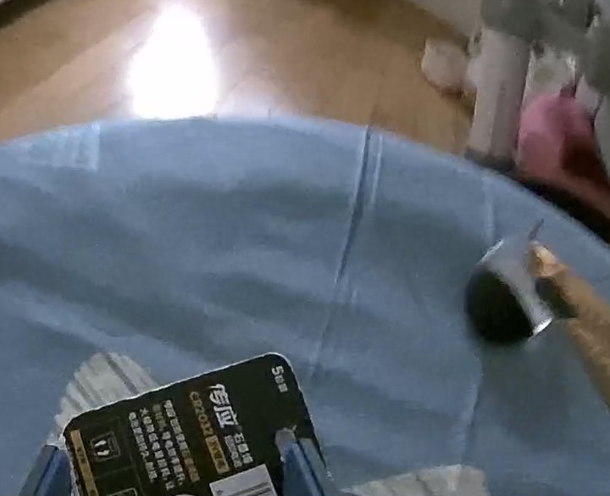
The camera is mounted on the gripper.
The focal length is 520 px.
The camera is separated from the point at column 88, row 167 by 7.9 in.
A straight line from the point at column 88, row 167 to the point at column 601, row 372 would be 8.0 in long.
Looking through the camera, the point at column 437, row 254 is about 8.5 in away.
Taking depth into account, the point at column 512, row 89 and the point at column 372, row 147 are 24.2 in apart.
